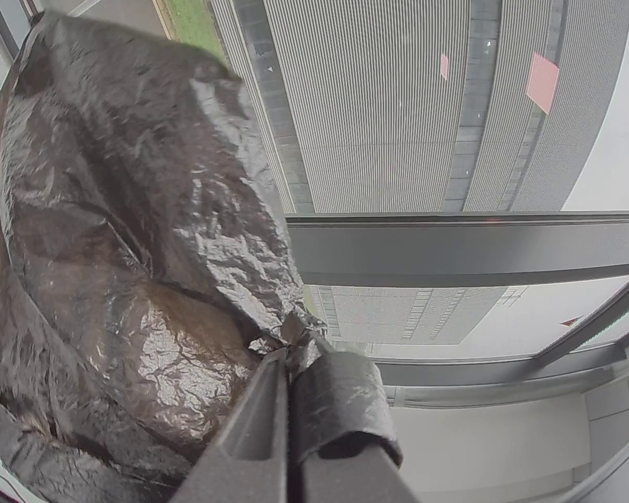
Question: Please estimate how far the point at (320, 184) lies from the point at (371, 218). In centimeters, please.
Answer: 16.4 centimeters

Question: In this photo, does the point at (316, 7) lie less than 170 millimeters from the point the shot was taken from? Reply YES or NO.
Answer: NO

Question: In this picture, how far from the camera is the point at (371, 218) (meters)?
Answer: 0.694 meters

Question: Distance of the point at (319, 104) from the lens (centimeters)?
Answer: 46.6 centimeters

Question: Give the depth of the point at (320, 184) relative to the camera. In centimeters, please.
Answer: 63.6 centimeters

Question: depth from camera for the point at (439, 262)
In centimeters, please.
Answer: 60.1 centimeters

